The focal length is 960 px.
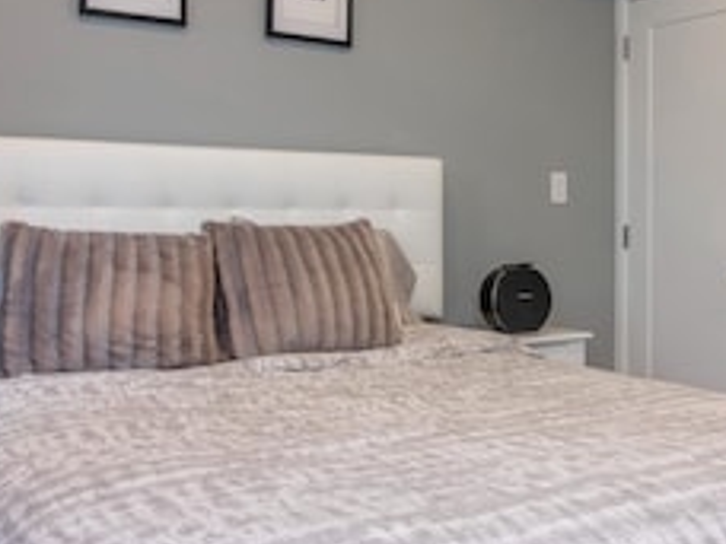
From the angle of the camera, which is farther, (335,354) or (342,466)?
(335,354)

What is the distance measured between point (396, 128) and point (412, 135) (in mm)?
69

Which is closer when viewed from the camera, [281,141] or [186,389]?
[186,389]

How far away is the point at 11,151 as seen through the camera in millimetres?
2716

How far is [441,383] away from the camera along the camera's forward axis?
226 centimetres

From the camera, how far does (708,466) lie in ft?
4.70

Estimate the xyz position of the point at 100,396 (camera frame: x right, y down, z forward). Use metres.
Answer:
(-0.53, 0.26, 2.15)

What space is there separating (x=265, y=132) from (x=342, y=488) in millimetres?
1983

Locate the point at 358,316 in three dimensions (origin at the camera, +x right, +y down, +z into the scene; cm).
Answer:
(0, 12, 262)

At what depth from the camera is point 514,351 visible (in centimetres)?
279

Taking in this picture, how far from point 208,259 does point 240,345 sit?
0.82 ft

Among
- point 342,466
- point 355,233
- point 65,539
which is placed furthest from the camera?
point 355,233

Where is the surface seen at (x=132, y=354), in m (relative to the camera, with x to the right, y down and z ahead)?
(-0.52, 0.19, 2.39)

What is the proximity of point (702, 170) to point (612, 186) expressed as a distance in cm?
47

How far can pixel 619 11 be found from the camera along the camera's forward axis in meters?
3.89

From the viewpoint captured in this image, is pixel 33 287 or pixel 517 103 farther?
pixel 517 103

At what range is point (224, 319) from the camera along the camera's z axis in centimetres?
258

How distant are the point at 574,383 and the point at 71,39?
5.76 ft

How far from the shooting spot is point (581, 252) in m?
3.87

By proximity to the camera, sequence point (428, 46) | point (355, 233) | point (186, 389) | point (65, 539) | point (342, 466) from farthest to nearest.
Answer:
1. point (428, 46)
2. point (355, 233)
3. point (186, 389)
4. point (342, 466)
5. point (65, 539)

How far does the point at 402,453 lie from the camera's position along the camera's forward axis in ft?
5.16

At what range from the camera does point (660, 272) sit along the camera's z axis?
376 centimetres

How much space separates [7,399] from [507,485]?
1.17 m
